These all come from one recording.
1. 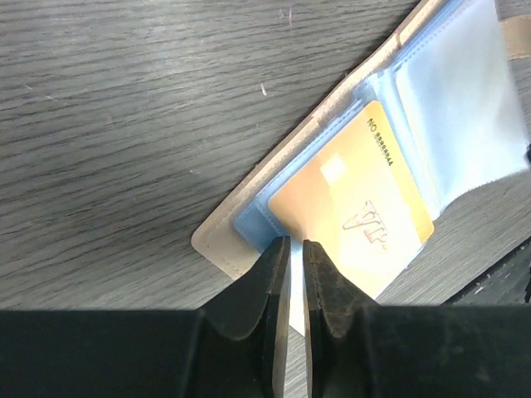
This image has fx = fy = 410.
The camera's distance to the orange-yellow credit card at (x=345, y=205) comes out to 16 centimetres.
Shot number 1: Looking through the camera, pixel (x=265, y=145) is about 13 centimetres away.
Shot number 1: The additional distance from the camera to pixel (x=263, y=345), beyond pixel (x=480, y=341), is 4 centimetres.
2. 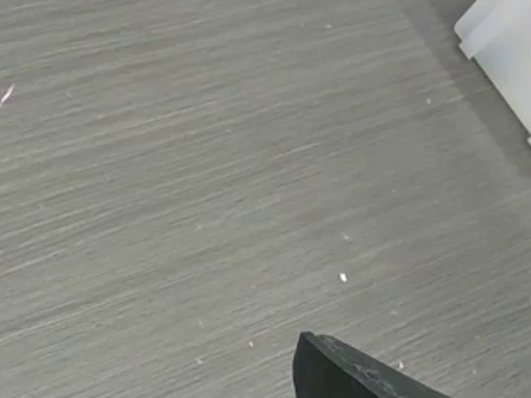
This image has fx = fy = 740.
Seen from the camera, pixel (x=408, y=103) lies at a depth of 58 centimetres.
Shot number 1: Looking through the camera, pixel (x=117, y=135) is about 11 centimetres away.
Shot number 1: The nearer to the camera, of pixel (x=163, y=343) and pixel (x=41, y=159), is pixel (x=163, y=343).
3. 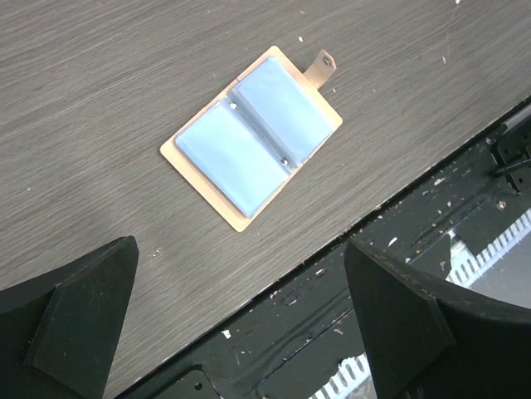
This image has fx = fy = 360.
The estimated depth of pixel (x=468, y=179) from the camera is 43 centimetres.
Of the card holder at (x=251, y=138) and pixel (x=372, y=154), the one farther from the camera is pixel (x=372, y=154).
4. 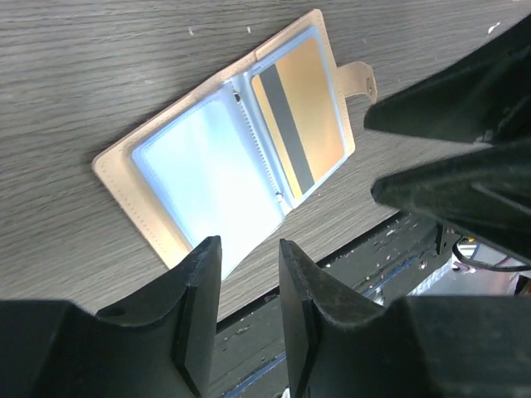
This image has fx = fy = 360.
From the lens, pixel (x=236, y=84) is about 18 centimetres away.
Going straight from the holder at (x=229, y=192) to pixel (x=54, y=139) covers 9 centimetres.
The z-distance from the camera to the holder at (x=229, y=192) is 20 centimetres.
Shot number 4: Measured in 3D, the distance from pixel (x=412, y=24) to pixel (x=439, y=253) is 27 centimetres.
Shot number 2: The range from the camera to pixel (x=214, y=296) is 44 centimetres.
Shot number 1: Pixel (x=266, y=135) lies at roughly 13 centimetres from the camera.
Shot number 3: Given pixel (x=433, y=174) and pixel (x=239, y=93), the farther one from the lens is pixel (x=433, y=174).
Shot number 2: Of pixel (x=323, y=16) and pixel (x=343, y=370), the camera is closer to pixel (x=343, y=370).
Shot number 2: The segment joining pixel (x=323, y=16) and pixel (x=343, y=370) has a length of 49 centimetres.
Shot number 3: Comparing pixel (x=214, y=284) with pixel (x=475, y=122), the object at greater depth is pixel (x=475, y=122).
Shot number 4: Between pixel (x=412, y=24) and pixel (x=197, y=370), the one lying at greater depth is pixel (x=412, y=24).
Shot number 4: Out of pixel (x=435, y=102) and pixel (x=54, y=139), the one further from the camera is pixel (x=435, y=102).
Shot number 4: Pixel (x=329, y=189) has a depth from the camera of 27 centimetres.
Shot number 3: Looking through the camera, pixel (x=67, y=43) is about 29 centimetres away.
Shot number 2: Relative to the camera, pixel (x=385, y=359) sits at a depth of 46 centimetres.
